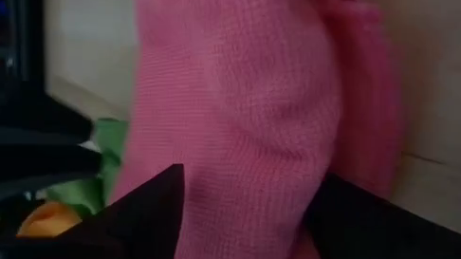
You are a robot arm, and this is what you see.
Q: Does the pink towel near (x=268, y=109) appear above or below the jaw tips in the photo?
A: above
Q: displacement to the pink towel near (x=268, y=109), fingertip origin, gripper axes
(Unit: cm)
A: right by 0.3, then up by 3.0, then back by 1.3
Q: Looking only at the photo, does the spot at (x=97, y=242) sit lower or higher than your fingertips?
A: lower
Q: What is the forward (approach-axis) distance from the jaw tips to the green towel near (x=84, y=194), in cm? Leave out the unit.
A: 9.9
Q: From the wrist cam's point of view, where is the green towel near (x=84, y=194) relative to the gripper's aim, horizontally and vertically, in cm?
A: left by 11.1, then down by 6.8
